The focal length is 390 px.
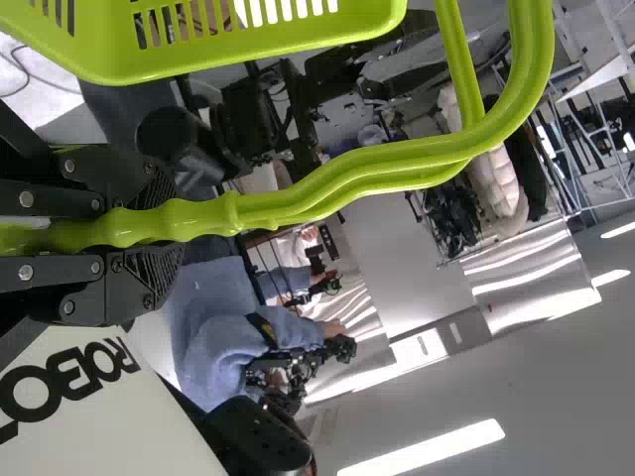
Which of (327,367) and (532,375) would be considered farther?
(327,367)

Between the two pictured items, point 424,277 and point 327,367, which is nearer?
point 327,367

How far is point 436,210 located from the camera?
10.360 ft

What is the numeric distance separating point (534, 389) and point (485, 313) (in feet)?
2.504

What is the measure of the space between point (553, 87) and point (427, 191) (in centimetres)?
128.2

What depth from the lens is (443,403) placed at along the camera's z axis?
340.3 cm

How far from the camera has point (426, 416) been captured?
3.306m

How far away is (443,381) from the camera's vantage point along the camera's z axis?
12.513 feet

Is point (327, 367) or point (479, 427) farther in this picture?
point (327, 367)

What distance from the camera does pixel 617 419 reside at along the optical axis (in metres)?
2.361

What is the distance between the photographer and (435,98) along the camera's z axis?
344.8 centimetres

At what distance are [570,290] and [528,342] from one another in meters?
0.724

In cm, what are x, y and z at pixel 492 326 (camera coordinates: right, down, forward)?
(164.3, 86.6, 362.2)

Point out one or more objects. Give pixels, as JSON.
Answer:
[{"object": "handle", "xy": [348, 171]}]

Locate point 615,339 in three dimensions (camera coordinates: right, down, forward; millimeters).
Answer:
(2526, 892, 3259)

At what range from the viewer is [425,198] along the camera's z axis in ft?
10.539

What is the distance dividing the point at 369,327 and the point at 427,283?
5.053 feet

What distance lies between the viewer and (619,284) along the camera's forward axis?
14.431 feet
